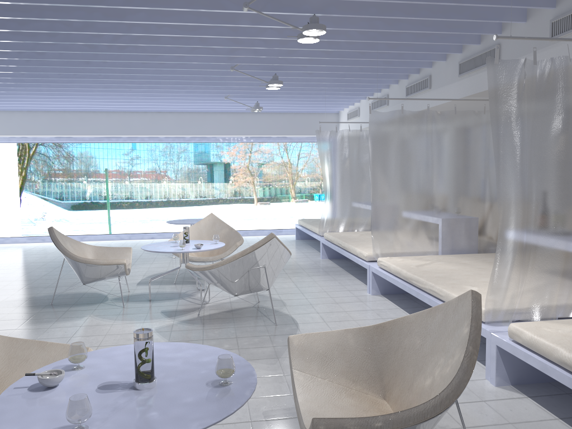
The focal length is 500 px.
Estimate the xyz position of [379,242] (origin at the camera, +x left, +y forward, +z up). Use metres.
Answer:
(-0.94, 5.01, -0.29)

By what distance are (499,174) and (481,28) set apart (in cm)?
214

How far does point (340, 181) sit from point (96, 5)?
14.3ft

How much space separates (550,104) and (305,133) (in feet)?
23.8

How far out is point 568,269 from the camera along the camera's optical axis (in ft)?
9.55

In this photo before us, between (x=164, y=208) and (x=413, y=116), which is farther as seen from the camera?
(x=164, y=208)

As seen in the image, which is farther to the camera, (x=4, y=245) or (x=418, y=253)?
(x=4, y=245)

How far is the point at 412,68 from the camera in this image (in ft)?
20.1

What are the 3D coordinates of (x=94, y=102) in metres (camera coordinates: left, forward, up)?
(3.19, 8.23, 1.86)

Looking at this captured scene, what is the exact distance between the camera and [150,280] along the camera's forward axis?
4945 mm

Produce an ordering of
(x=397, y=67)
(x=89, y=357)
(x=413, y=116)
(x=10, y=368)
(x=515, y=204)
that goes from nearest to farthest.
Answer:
(x=89, y=357) < (x=10, y=368) < (x=515, y=204) < (x=413, y=116) < (x=397, y=67)

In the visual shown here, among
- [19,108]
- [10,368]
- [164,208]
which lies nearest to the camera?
[10,368]

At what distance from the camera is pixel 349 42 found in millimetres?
4926

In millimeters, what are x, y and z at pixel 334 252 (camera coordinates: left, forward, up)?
(-703, 7206, -557)

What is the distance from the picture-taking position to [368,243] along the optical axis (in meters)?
5.83

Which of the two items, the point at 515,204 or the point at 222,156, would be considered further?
the point at 222,156

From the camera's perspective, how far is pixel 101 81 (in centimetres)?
657

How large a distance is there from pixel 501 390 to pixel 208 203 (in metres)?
9.27

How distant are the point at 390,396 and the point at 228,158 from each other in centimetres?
973

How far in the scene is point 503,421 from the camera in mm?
2441

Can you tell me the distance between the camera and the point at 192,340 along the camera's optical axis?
3.70m

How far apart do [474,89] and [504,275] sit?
8.68ft

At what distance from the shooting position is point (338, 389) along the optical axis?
7.01 ft
